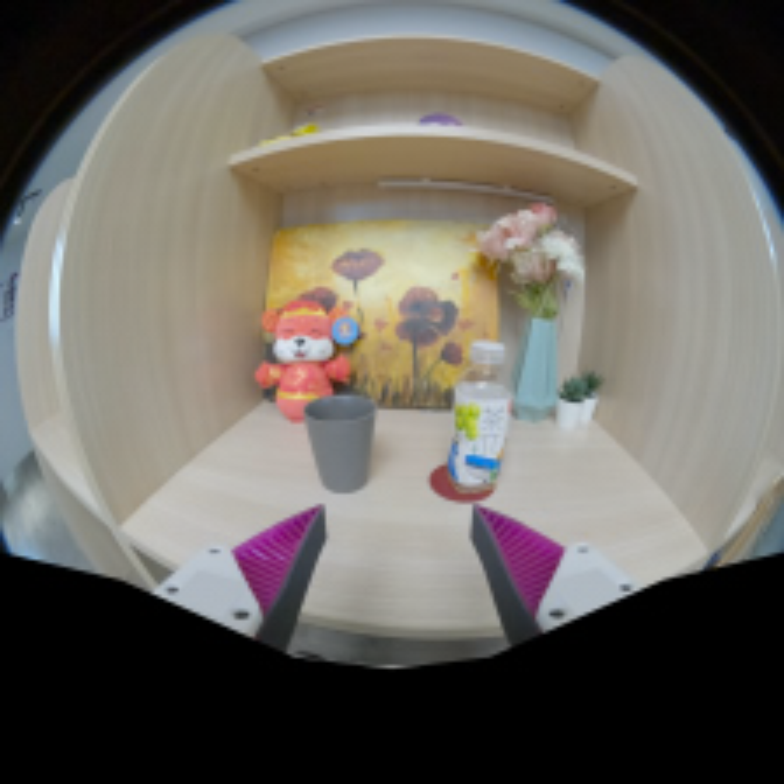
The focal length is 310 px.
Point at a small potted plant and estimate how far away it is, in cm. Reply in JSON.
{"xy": [572, 390], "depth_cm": 51.9}
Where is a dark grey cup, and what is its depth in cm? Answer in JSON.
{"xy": [337, 425], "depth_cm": 31.7}
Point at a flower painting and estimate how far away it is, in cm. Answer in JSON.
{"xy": [418, 292], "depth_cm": 58.9}
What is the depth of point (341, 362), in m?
0.56
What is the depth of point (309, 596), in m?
0.21
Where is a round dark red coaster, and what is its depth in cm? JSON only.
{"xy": [442, 484], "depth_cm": 37.8}
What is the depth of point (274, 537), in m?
0.12
